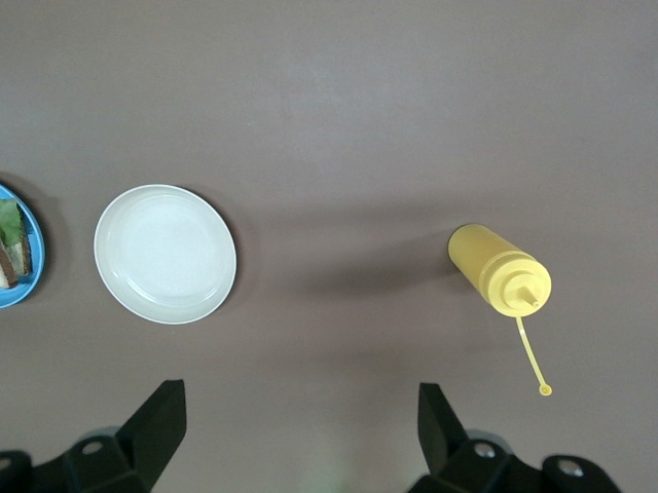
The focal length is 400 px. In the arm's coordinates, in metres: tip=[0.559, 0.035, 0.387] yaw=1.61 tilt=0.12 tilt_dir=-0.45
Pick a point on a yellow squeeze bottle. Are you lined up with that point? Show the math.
Yellow squeeze bottle: at (510, 279)
Where the gripper would land: (336, 229)
Offset right in the picture ≈ 0.171 m
Offset up in the picture ≈ -0.021 m
Picture right, in the arm's axes = (cos(yaw), sin(yaw)) = (cos(1.61), sin(1.61)) = (-0.039, 0.999)
Picture up, in the arm's axes = (-sin(yaw), cos(yaw)) = (-0.999, -0.039)
Move = offset right × picture right + offset up × picture up = 0.171 × (-0.039, 0.999) + (-0.021) × (-0.999, -0.039) = (0.014, 0.172) m
Target = tip + move = (0.559, 0.035) + (0.014, 0.172) = (0.573, 0.207) m
Length of the move = √(0.014² + 0.172²) = 0.173 m
Lined up (within 0.02 m)? 0.173 ≥ 0.02, so no
